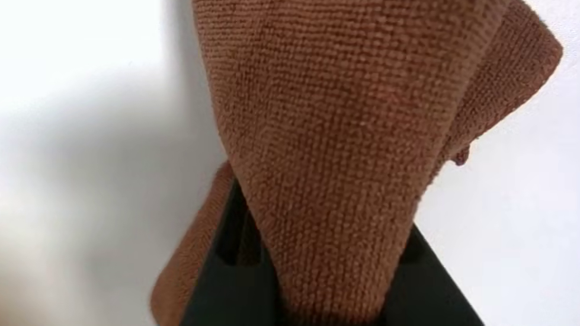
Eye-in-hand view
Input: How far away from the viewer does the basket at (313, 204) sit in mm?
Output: no basket in view
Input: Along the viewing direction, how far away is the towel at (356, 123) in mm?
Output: 65 millimeters
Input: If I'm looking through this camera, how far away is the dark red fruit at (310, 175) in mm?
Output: not visible
